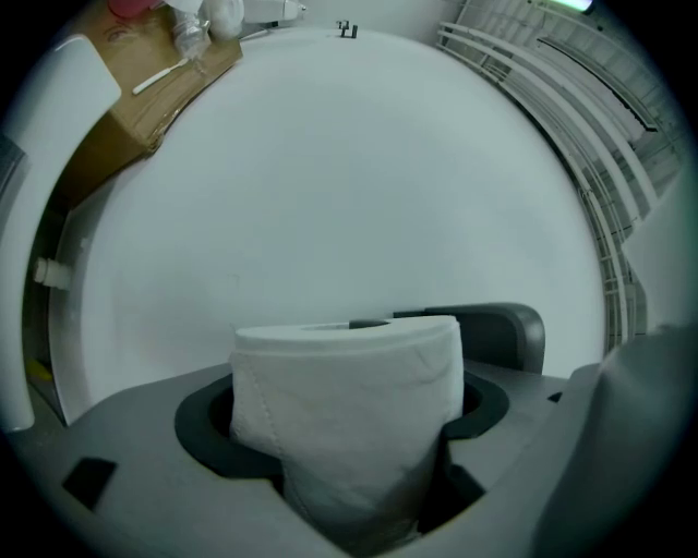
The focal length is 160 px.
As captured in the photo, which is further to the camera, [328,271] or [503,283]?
[503,283]

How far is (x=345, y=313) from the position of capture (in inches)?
5.28

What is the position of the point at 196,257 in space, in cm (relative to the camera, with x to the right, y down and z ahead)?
(-14.2, -2.0, 12.1)

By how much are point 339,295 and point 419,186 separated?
6.15 inches

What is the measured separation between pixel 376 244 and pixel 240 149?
7.40 inches

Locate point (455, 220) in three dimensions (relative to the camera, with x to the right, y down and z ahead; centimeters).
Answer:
(12.5, -6.9, 17.0)

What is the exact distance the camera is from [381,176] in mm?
164

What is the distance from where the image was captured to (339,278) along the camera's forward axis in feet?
0.456

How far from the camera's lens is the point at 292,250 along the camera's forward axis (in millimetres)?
137

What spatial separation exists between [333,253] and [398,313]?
0.078m

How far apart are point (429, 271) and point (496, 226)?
149 millimetres

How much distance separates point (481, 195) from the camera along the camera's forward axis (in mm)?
187

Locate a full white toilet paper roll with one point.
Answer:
[344, 383]

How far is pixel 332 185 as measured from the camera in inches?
5.98

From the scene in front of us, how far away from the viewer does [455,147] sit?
19.4 cm

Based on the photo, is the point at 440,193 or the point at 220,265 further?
the point at 440,193

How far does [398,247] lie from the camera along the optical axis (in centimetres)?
15.3

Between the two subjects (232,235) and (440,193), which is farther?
(440,193)
